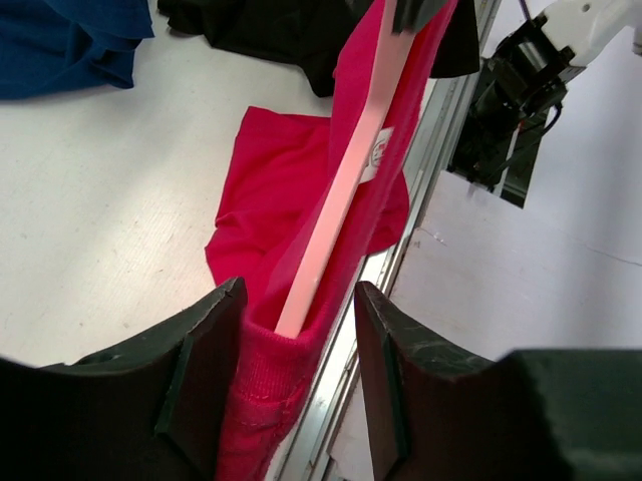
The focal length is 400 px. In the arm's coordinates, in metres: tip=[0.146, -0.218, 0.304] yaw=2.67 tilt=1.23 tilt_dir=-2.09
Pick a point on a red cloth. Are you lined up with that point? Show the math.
Red cloth: at (277, 366)
Spot straight below the gripper: (299, 288)
Error right in the image ≈ -0.008 m
Error up in the image ≈ -0.029 m
Image right, in the arm's axes = (cos(yaw), sin(yaw)) = (cos(2.67), sin(2.67)) = (-0.891, 0.454)
Image up, in the arm's axes = (-sin(yaw), cos(yaw)) = (-0.454, -0.891)
Move = error right × image right + error up × image up = -0.008 × (-0.891, 0.454) + (-0.029) × (-0.454, -0.891) = (0.020, 0.022) m
Goal = tip + move = (0.146, -0.218) + (0.020, 0.022) = (0.166, -0.196) m
Length of the move = √(0.020² + 0.022²) = 0.030 m
Lined up (within 0.02 m)? 0.030 ≥ 0.02, so no
